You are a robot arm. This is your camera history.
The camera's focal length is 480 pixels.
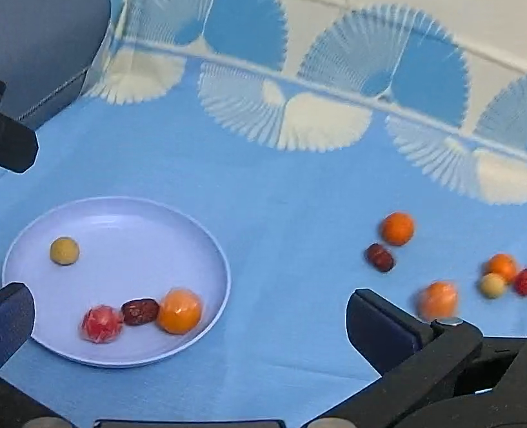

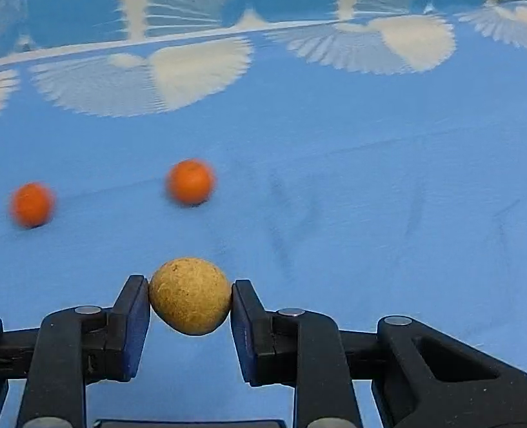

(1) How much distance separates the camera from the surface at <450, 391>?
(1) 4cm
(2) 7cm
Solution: (2)
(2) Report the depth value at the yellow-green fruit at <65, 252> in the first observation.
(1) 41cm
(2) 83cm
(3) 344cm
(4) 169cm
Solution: (1)
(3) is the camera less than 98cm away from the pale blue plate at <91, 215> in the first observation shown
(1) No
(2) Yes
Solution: (2)
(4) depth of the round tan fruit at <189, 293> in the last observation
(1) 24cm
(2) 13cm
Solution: (2)
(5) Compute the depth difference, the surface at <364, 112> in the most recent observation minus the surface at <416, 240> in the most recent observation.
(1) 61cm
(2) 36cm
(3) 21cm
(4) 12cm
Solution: (4)
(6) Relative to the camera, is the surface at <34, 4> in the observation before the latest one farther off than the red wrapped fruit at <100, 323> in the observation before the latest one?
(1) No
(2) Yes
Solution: (2)
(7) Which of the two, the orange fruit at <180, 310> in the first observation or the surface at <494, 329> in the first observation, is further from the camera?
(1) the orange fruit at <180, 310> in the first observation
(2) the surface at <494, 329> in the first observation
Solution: (2)
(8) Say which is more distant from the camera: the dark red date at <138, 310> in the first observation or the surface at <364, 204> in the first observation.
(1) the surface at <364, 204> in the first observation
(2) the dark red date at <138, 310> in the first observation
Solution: (1)
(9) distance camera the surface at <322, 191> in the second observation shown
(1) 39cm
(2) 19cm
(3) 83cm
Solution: (1)
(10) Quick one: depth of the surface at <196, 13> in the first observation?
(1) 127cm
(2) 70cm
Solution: (2)
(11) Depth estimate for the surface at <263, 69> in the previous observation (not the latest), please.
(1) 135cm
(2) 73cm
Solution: (2)
